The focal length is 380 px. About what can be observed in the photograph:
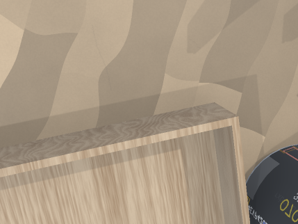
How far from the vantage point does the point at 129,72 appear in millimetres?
186

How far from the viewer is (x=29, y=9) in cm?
17.1

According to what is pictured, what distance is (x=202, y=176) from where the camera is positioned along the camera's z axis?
20.3 centimetres

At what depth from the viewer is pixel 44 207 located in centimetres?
19.0

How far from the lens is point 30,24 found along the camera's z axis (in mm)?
172

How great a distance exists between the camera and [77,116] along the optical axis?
18.6 cm

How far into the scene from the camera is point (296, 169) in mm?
183

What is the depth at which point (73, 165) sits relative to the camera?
188 millimetres
